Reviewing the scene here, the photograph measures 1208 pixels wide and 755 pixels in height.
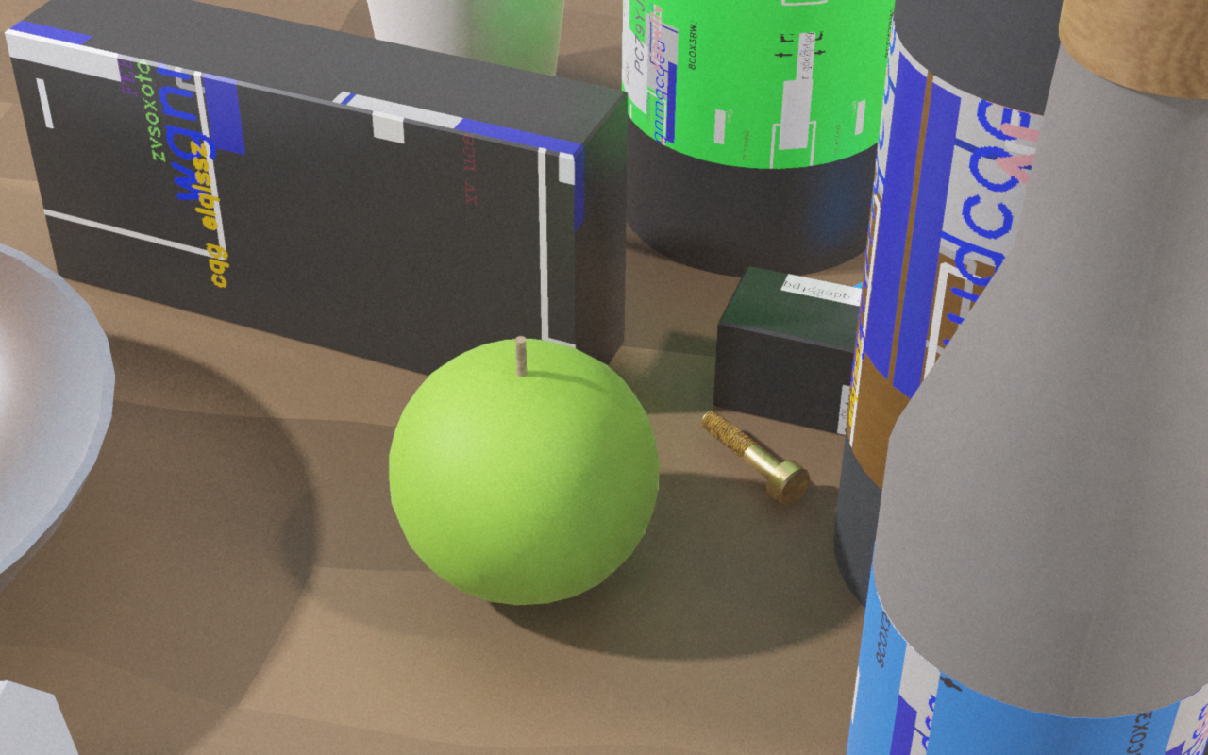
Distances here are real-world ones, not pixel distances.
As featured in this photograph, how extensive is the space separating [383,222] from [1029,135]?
8.01 inches

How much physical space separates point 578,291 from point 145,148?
13.3cm

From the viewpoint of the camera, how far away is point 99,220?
0.544 metres

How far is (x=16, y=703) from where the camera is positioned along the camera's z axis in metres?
0.222

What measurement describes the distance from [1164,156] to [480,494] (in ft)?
0.710

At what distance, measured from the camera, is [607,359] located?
0.530 meters

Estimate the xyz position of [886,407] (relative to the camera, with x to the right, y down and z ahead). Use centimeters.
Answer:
(6.5, 0.7, 41.8)

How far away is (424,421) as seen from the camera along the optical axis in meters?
0.431

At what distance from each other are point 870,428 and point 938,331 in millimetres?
42

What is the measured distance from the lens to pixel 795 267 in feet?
1.859

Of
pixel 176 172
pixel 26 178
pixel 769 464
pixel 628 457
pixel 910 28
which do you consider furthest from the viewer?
pixel 26 178

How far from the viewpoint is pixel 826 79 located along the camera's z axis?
527mm

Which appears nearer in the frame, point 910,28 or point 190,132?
point 910,28

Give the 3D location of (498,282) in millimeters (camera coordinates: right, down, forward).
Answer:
(-29, -26, 497)

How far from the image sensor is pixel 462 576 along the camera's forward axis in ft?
1.419

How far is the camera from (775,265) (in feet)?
1.854

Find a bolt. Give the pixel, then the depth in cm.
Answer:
(777, 474), 48.1 cm

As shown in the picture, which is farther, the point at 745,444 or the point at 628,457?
the point at 745,444
